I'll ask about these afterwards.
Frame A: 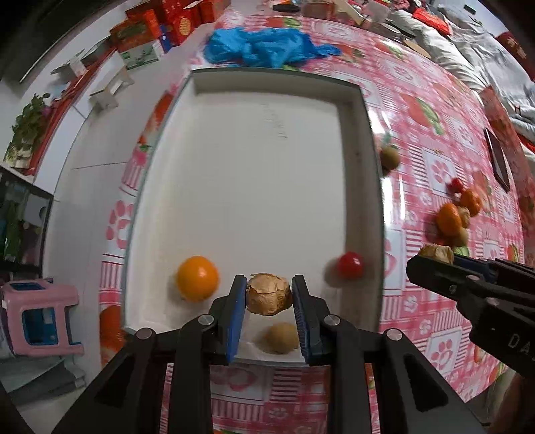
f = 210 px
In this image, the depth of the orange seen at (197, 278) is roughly 0.143 m.
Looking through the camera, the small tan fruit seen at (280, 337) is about 0.144 m away.
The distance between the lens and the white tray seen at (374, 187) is 0.173 m.
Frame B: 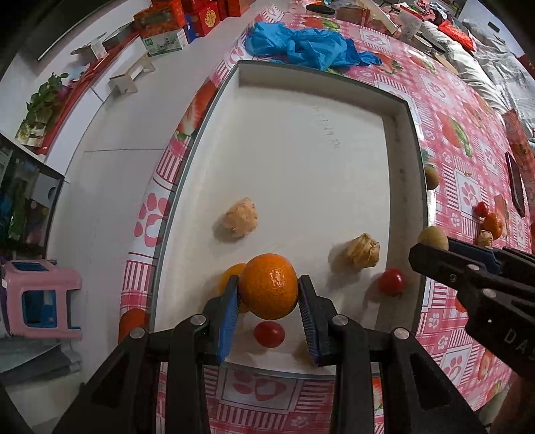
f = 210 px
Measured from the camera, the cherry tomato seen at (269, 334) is 0.141 m away.
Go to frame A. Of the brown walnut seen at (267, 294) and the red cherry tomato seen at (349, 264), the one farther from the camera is the red cherry tomato.
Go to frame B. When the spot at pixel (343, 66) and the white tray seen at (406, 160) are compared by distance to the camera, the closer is the white tray seen at (406, 160).
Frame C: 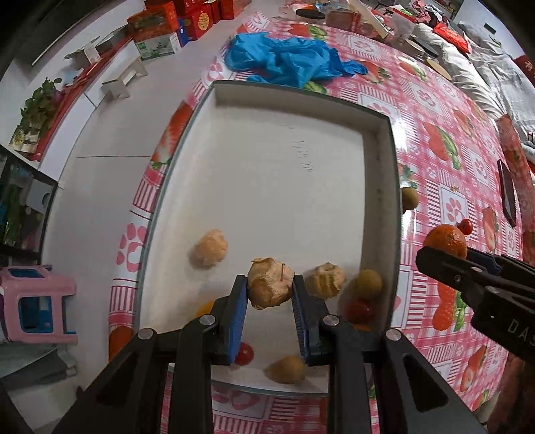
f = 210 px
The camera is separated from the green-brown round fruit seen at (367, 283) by 0.161 m.
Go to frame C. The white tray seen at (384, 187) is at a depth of 0.193 m.
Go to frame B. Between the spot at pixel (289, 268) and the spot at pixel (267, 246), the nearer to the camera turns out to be the spot at pixel (289, 268).
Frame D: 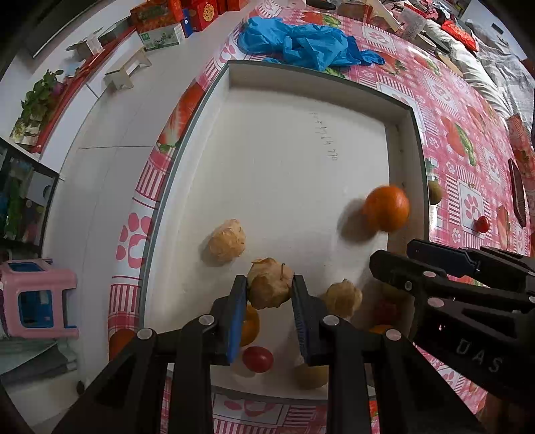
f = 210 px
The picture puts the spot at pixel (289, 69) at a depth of 0.166 m.
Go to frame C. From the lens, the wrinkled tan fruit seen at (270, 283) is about 0.108 m away.
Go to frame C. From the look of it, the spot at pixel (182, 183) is 0.190 m from the camera.
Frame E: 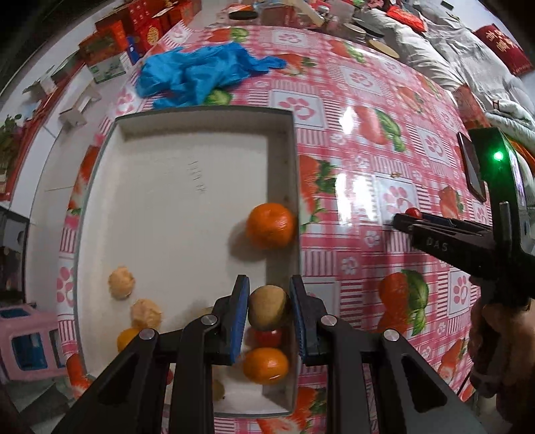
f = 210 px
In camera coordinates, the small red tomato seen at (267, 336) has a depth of 0.154 m.
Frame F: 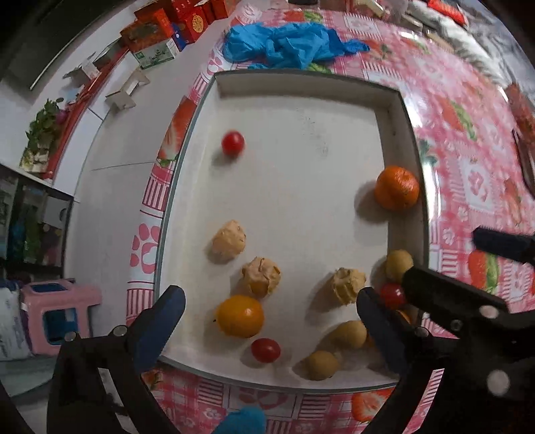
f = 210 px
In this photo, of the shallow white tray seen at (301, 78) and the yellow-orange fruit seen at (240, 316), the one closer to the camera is the yellow-orange fruit.
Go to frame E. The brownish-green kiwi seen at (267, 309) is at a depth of 0.103 m.
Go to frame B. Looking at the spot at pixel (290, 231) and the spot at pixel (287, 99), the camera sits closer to the spot at pixel (290, 231).
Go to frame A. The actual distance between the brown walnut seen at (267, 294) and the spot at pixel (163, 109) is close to 0.220 m.
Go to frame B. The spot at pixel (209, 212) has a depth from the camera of 0.176 m.
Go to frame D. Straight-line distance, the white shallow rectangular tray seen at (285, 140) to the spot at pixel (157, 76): 1.366 m.
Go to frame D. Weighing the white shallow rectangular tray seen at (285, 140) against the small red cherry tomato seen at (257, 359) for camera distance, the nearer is the small red cherry tomato.
